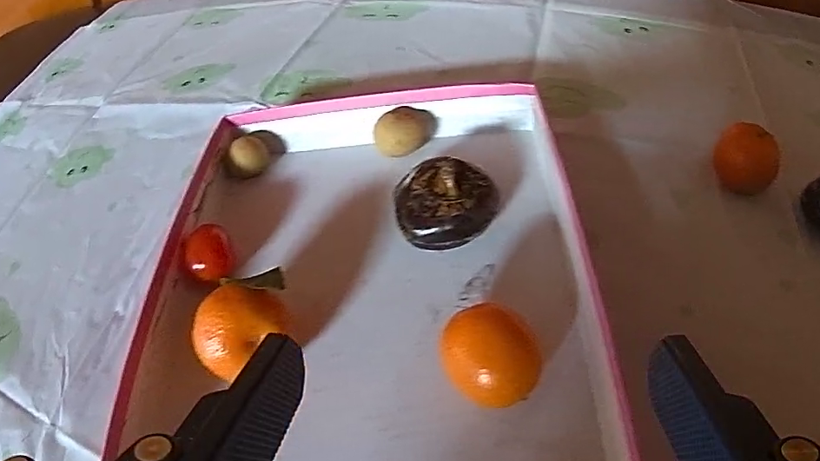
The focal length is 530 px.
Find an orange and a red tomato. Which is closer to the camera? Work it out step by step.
Orange: pixel (490, 354), depth ≈ 17.6 cm
Red tomato: pixel (206, 256), depth ≈ 22.3 cm
Comparison: 17.6 < 22.3
Answer: orange
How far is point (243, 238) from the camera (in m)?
0.256
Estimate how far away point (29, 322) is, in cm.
22.0
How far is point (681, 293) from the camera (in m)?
0.228
